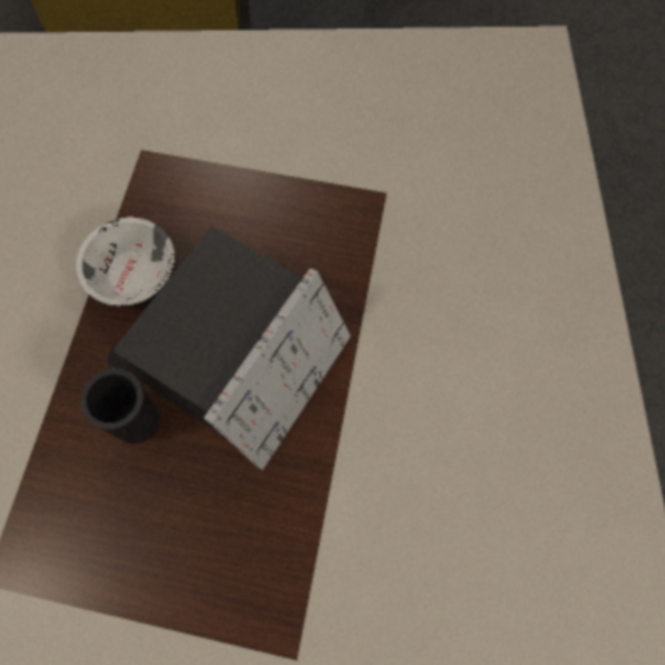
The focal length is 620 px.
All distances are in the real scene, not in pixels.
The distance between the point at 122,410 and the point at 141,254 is 15.0 cm.
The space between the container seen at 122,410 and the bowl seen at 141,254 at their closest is 7.6 cm.
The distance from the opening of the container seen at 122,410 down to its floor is 7.2 cm.
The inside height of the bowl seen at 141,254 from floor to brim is 2.3 cm.
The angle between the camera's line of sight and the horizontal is 69 degrees.
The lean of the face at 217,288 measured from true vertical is 90 degrees.
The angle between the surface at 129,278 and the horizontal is 0 degrees.
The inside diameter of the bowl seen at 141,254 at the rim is 7.9 cm.
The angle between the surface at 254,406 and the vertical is 23 degrees.
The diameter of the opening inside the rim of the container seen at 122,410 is 3.8 cm.
